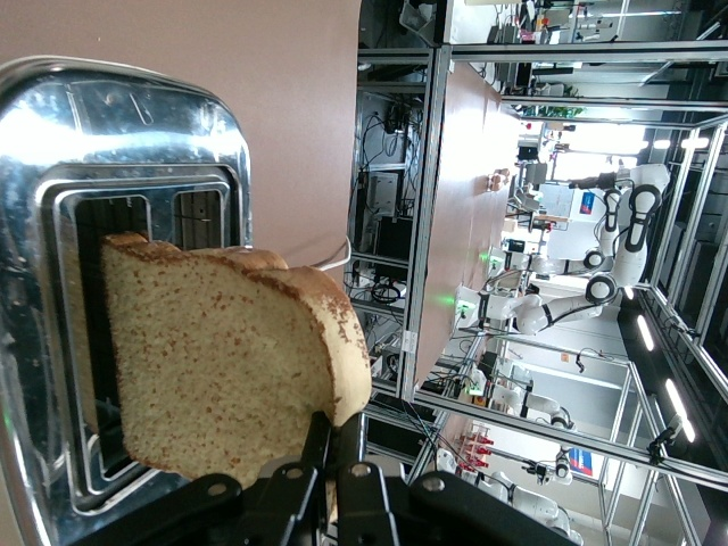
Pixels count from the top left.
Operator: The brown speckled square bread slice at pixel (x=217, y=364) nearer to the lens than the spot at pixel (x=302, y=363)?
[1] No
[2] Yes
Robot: [1]
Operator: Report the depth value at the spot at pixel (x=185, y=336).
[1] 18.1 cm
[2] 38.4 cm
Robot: [1]
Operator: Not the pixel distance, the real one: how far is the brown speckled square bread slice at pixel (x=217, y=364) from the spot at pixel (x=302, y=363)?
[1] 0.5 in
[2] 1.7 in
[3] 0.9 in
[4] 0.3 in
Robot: [2]
